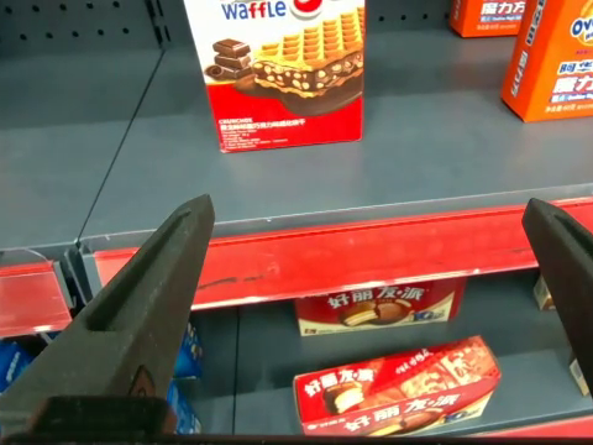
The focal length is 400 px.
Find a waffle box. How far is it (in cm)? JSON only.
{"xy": [279, 47], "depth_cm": 25.4}
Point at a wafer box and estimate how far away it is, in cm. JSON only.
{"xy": [400, 394], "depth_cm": 48.1}
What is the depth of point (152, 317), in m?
0.08
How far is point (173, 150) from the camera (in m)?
0.29
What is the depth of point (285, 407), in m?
0.58
